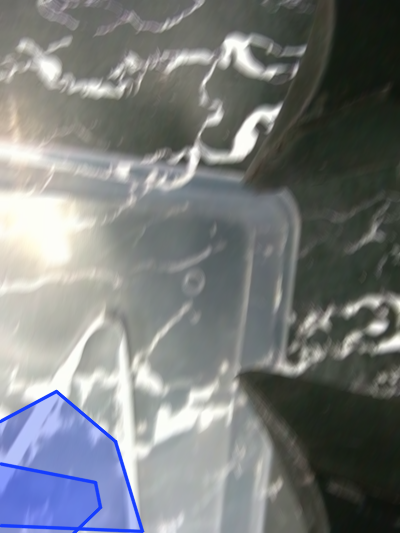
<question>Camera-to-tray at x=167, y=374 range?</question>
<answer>19.9 cm</answer>
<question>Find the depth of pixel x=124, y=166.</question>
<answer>18.5 cm</answer>
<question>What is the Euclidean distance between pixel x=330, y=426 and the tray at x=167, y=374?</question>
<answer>11.8 cm</answer>
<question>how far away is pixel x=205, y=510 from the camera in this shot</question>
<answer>21.2 cm</answer>
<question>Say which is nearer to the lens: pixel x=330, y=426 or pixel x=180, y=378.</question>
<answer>pixel x=330, y=426</answer>
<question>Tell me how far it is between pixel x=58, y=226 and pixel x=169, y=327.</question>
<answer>7.7 cm</answer>
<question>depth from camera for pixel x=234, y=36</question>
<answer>19.6 cm</answer>
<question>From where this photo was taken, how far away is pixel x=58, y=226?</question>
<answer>17.8 cm</answer>
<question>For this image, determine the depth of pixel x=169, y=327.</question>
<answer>19.8 cm</answer>
